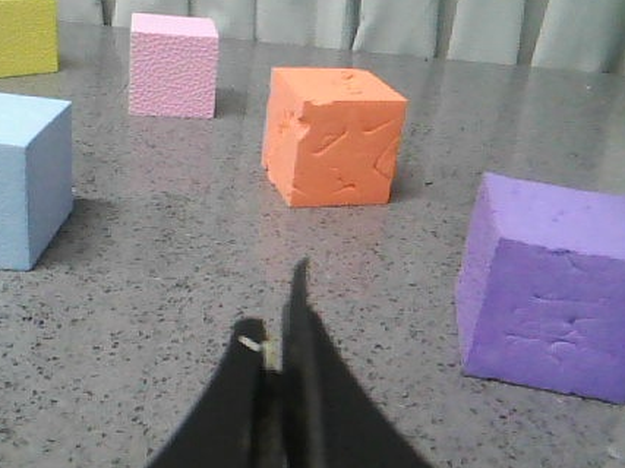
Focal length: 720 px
Estimate how much forward motion is left before the fingertips come level with the purple cube near 561,284. Measure in centimetres. Roughly is fine. ~12 cm
need to line the fingers up with the purple cube near 561,284, which way, left or right? right
